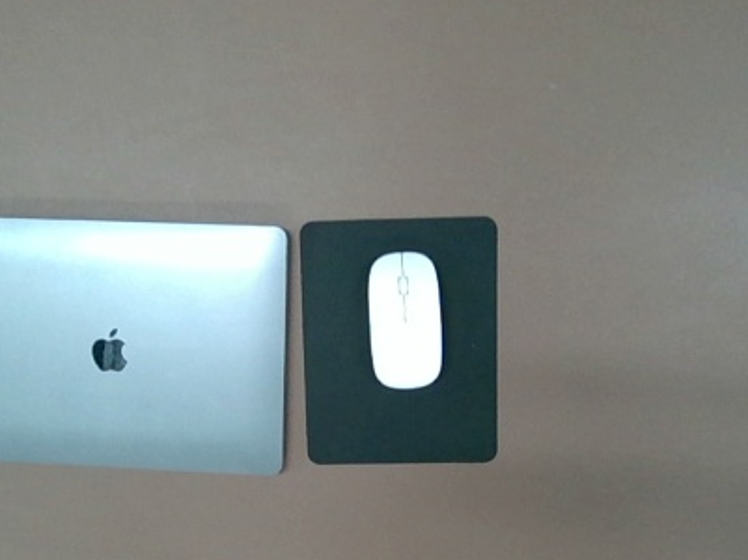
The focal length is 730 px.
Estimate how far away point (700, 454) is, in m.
0.621
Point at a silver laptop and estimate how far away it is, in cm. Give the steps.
Position in the image: (105, 344)
Opposite edges: (103, 464), (111, 222)
Apparent size = sqrt((111 - 103)**2 + (464 - 222)**2) = 242 px
Actual size ~ 21.0 cm
Depth = focal length * actual size / apparent size = 730 * 21.0 / 242 = 63.3 cm
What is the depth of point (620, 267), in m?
0.601
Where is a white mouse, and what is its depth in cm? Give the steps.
Position in the image: (403, 279)
Opposite edges: (401, 252), (408, 388)
Apparent size = sqrt((408 - 401)**2 + (388 - 252)**2) = 136 px
Actual size ~ 11.2 cm
Depth = focal length * actual size / apparent size = 730 * 11.2 / 136 = 60.1 cm
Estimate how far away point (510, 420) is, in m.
0.623
